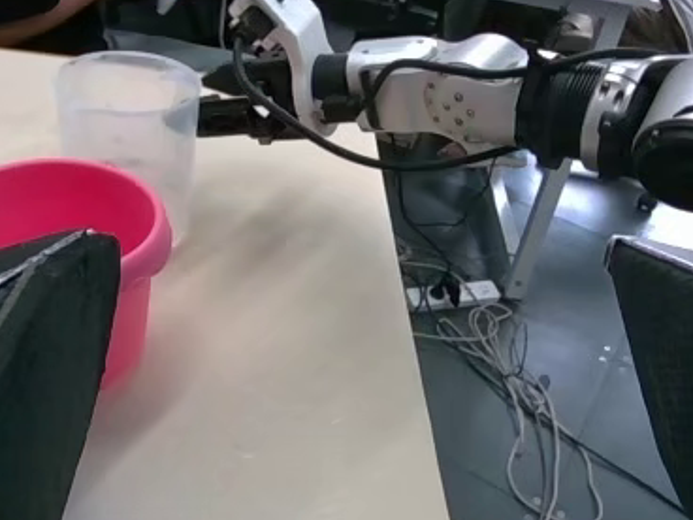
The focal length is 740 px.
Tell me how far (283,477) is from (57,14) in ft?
2.635

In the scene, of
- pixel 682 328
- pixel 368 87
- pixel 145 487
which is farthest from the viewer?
pixel 368 87

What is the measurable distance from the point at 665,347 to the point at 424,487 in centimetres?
29.6

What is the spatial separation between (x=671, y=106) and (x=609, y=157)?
4.5 centimetres

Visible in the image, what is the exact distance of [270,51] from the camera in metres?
0.501

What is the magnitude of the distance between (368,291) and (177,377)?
5.47 inches

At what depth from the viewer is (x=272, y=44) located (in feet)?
1.615

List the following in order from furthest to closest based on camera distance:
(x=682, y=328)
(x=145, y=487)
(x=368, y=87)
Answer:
(x=368, y=87) → (x=145, y=487) → (x=682, y=328)

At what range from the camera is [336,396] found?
408 mm

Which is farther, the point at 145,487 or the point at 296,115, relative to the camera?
the point at 296,115

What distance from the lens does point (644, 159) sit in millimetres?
375

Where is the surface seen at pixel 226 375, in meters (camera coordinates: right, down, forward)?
(-0.065, 0.063, 0.407)

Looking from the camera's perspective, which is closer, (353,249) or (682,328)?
(682,328)

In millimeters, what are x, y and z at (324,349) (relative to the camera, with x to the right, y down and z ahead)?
(-13, 52, 436)

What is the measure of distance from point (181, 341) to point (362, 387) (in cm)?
10.5

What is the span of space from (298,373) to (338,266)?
101 millimetres

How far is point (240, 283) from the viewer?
469 millimetres

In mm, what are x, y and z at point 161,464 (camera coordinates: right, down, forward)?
(-88, 96, 353)

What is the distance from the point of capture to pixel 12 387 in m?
0.067

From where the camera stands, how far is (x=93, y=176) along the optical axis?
1.276ft

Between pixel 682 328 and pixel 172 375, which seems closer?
pixel 682 328

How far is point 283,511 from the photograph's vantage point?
13.58 inches

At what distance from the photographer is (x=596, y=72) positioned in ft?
1.348
